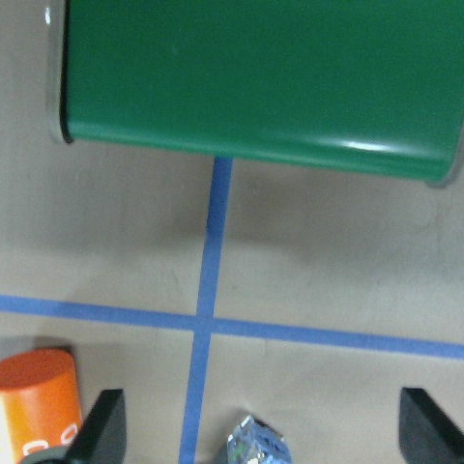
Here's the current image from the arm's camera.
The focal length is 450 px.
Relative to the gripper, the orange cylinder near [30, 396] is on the left.
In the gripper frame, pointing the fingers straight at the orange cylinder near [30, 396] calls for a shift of 11.0 centimeters left and 2.8 centimeters down.
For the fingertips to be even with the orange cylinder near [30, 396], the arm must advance 5.5 centimeters.
